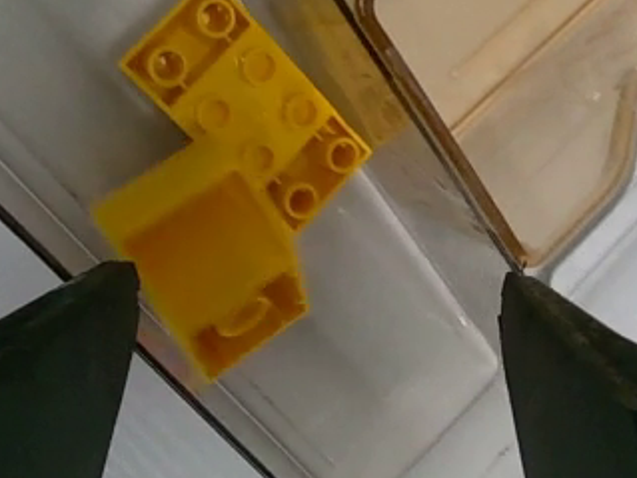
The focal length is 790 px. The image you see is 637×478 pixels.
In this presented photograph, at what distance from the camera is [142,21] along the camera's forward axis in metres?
0.201

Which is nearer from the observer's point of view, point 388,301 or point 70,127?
point 70,127

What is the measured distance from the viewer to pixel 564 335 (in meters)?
0.107

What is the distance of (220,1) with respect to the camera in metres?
0.188

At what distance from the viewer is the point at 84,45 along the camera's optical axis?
19.7 centimetres

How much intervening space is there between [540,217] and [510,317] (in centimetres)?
6.5

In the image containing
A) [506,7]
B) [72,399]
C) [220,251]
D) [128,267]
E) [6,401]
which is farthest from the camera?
[506,7]

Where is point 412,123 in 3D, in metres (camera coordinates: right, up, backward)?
(0.022, 0.027, -0.178)

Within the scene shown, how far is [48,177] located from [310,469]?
0.122 m

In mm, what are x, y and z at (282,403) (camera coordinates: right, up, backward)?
(-11, -50, -243)

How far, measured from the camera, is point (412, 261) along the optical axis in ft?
0.818

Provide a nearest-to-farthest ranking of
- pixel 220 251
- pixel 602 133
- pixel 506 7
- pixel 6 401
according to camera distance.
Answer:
pixel 6 401 → pixel 220 251 → pixel 602 133 → pixel 506 7

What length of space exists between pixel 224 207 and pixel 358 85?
43mm

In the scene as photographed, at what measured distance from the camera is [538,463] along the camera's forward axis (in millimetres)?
120

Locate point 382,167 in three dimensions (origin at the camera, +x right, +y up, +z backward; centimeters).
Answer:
(1.9, 2.1, -22.6)

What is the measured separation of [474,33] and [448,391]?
11.9 cm

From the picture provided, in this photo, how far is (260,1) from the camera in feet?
0.669

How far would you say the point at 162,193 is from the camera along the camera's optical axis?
179mm

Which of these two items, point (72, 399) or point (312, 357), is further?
point (312, 357)

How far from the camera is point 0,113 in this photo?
7.60 inches

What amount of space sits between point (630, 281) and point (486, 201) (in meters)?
0.137

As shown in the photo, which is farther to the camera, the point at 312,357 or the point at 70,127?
the point at 312,357

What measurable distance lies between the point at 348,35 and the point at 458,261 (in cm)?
10.3
